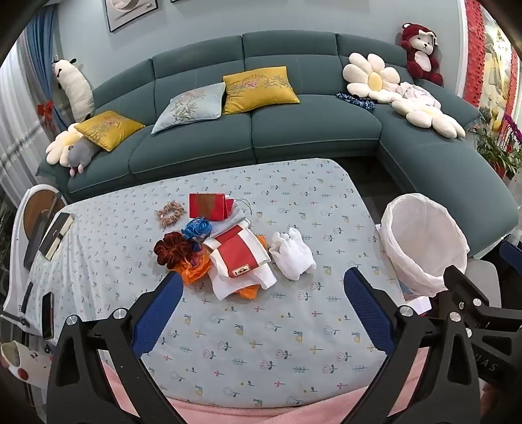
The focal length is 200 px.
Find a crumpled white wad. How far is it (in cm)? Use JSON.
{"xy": [293, 252], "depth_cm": 35.0}
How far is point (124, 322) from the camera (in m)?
0.060
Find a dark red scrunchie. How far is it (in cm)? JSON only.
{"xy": [170, 249], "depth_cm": 38.0}
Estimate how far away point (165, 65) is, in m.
1.098
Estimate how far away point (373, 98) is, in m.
1.056
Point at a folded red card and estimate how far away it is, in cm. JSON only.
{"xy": [208, 205], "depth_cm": 39.3}
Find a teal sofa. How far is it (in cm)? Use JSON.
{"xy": [293, 130], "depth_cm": 89.4}
